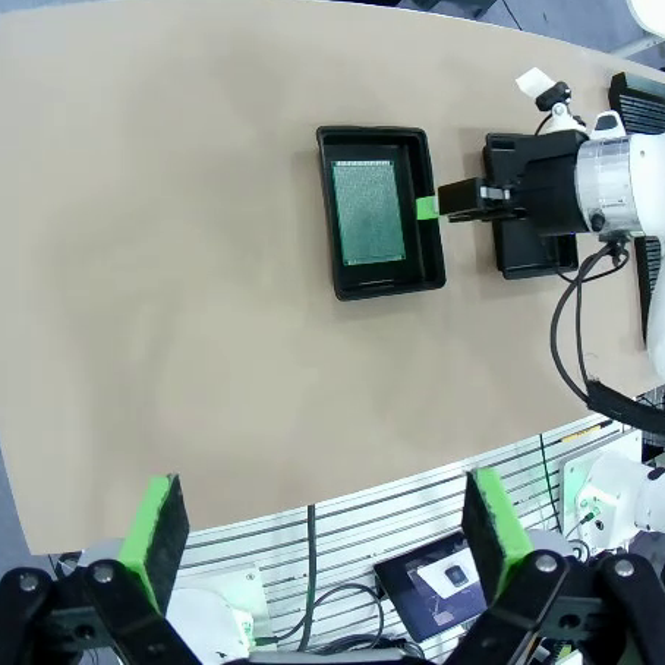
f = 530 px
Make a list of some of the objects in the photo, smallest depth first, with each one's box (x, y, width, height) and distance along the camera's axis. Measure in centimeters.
- black plastic tray: [316, 126, 129, 174]; 62.1 cm
- black plastic tray: [492, 220, 87, 60]; 67.8 cm
- white table: [174, 416, 453, 246]; 76.0 cm

